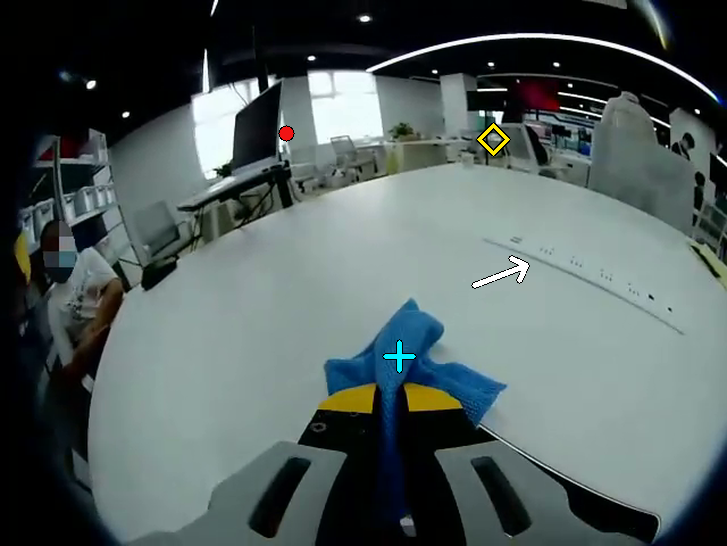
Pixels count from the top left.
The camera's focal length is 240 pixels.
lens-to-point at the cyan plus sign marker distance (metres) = 0.1
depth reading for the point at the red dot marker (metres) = 3.6
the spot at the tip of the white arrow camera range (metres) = 0.2
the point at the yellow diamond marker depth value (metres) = 3.3
